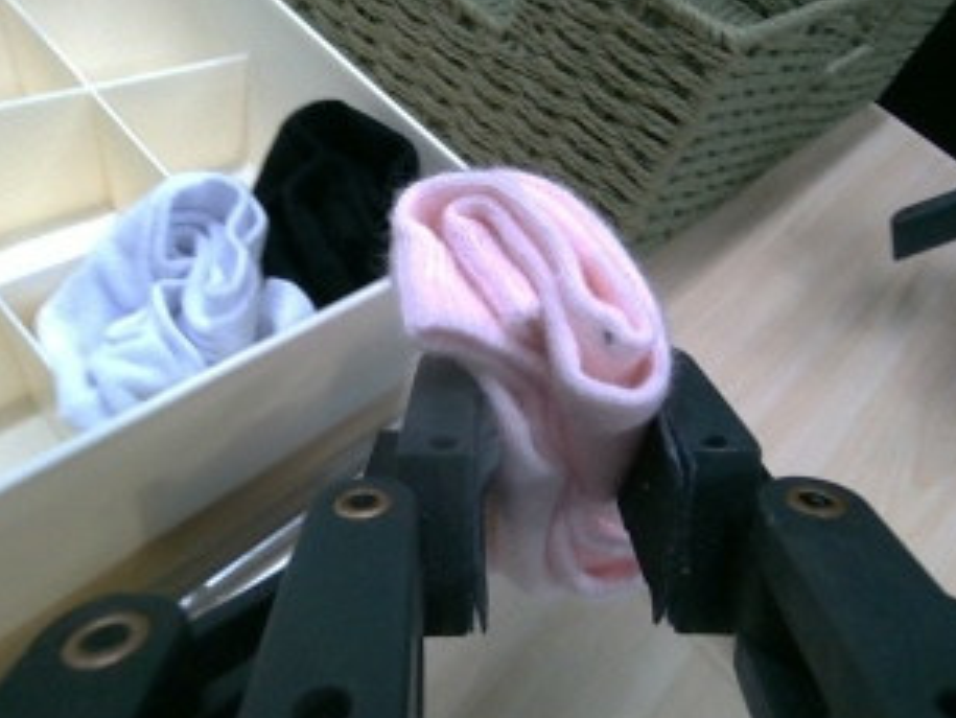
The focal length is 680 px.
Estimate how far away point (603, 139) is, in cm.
26.4
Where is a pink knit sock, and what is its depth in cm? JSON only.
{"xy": [525, 296], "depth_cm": 8.7}
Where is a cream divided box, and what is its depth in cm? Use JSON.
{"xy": [64, 111], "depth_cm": 21.2}
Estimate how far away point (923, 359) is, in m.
0.35
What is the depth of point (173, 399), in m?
0.13
